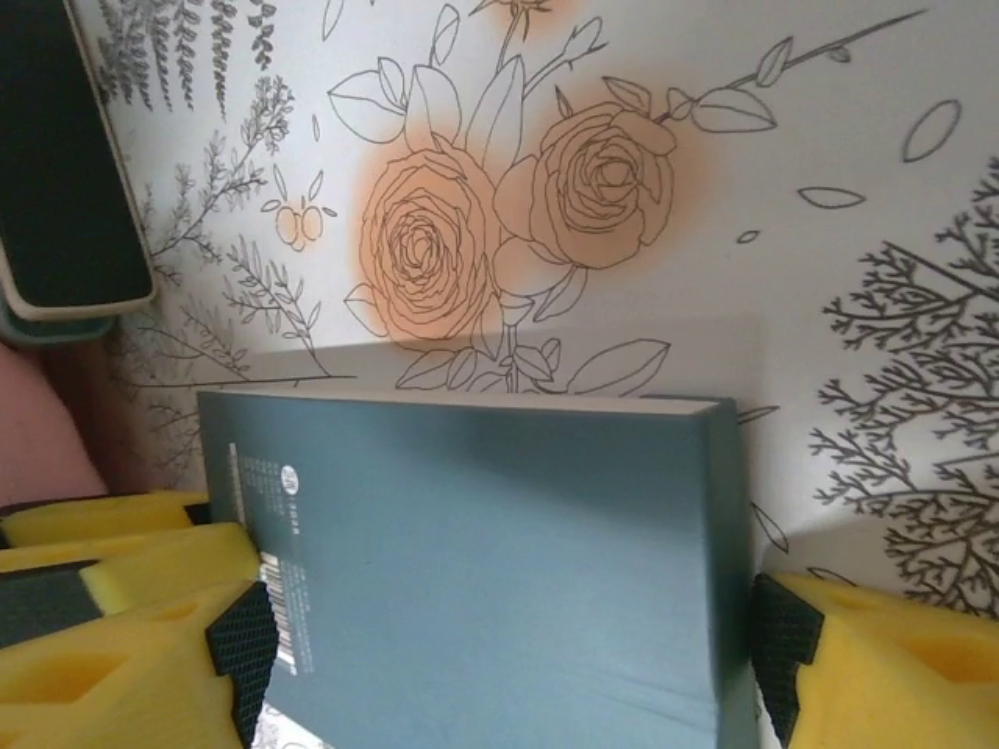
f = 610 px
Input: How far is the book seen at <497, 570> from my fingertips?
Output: about 11 millimetres
